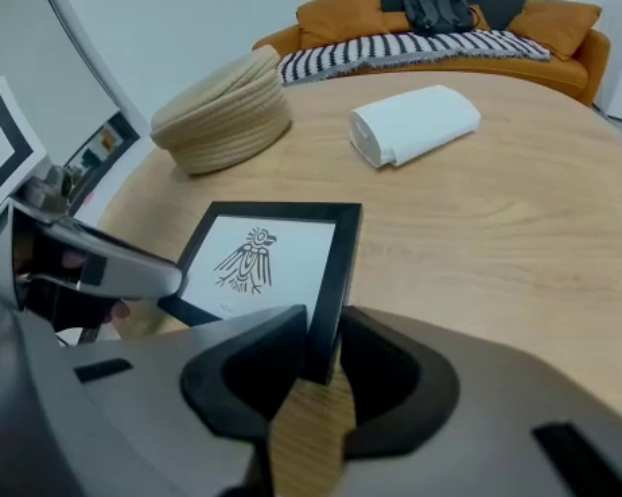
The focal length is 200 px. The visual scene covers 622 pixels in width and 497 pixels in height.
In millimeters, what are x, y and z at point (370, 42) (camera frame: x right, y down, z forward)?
(270, -928, 610)

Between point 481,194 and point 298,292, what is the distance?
0.15 metres

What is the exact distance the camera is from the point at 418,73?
0.753 ft

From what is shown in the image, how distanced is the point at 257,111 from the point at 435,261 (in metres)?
0.23

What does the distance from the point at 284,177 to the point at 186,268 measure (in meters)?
0.13

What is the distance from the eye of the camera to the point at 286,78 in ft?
2.49

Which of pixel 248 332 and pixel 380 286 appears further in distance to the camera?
pixel 380 286

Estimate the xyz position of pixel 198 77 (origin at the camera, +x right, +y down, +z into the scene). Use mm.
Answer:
(-820, -1154, 1011)

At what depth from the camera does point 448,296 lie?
0.11m

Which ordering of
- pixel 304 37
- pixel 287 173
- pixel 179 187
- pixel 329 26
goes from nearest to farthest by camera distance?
pixel 287 173
pixel 179 187
pixel 329 26
pixel 304 37

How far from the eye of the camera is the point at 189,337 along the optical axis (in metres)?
0.08

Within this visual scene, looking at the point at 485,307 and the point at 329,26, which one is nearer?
the point at 485,307

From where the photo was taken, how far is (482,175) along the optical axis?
0.415ft

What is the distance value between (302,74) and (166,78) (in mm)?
913

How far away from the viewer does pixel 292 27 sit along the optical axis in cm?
77.7

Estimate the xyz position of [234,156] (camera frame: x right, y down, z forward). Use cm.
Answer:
(-9.8, -11.3, 23.1)

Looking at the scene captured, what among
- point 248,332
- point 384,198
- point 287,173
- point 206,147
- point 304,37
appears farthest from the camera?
point 304,37

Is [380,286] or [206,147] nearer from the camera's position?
[380,286]

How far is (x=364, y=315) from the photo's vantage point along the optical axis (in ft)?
0.33

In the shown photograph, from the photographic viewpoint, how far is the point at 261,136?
8.62 inches

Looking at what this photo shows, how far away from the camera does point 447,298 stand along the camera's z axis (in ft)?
0.35

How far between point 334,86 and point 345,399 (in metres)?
0.40

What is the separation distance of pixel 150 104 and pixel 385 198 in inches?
57.21
